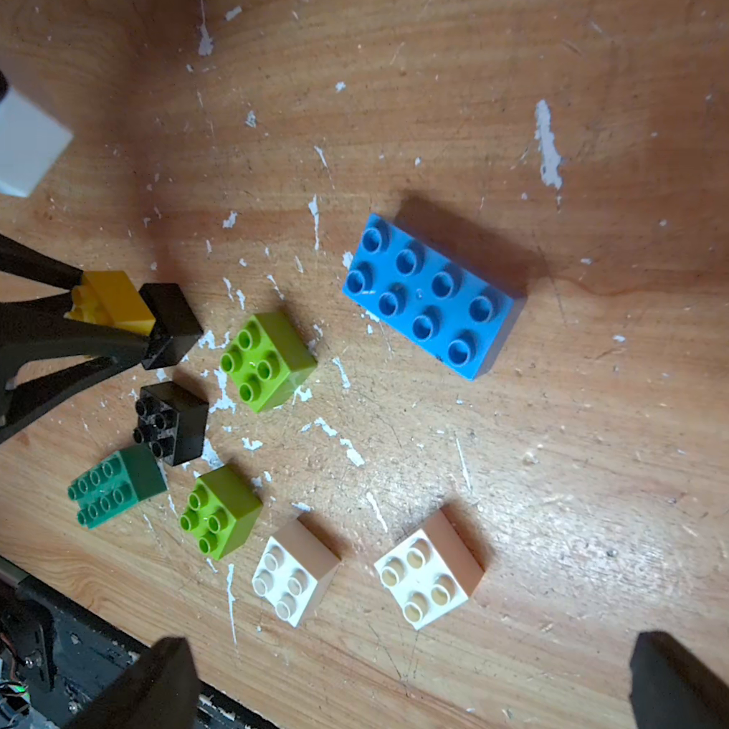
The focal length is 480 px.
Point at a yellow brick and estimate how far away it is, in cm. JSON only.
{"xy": [108, 302], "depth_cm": 23.5}
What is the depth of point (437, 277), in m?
0.168
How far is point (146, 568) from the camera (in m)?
0.323
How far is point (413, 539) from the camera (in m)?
0.197
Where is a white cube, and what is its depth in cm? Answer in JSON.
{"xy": [429, 570], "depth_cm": 19.5}
